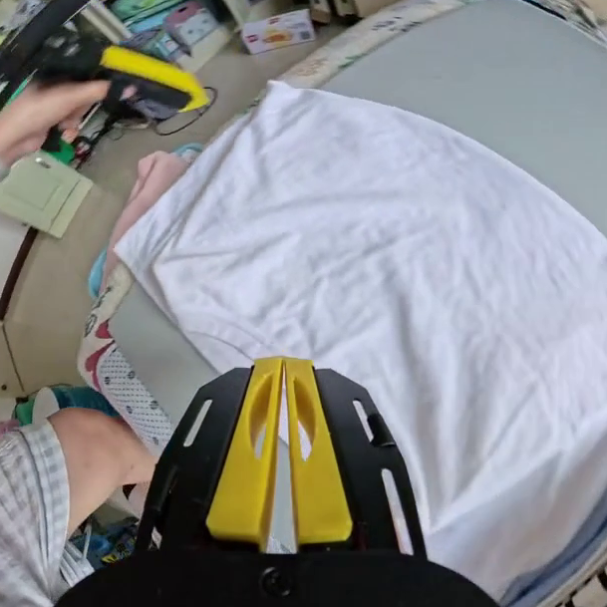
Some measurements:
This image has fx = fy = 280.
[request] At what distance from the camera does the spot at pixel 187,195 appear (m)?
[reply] 0.381
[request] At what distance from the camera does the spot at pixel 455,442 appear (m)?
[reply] 0.217
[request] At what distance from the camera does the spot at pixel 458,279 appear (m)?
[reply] 0.255
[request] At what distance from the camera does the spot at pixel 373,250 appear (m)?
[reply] 0.280
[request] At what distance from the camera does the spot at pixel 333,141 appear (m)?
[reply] 0.334
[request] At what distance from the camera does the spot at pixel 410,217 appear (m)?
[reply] 0.284
